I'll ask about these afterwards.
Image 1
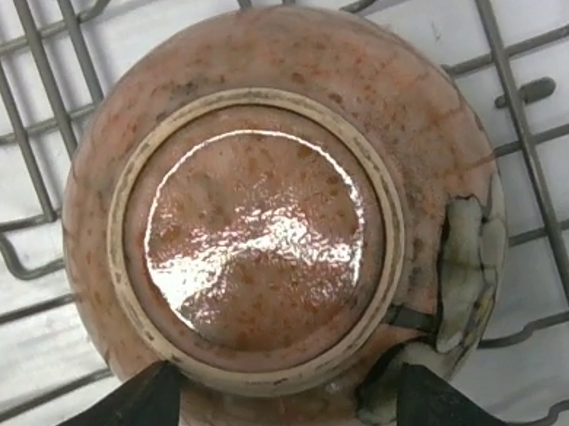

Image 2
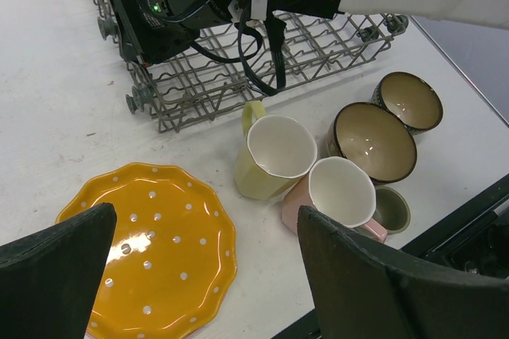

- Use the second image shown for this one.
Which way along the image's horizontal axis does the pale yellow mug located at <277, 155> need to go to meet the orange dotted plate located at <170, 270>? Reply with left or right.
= left
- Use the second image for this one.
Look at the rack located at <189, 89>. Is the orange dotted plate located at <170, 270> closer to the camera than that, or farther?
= closer
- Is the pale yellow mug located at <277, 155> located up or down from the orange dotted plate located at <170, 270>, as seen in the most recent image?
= up
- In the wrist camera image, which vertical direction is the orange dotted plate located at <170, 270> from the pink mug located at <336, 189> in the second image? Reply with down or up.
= down
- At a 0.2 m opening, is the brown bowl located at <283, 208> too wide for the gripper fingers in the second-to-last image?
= No.
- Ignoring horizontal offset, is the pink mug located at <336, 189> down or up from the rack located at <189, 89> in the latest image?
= down
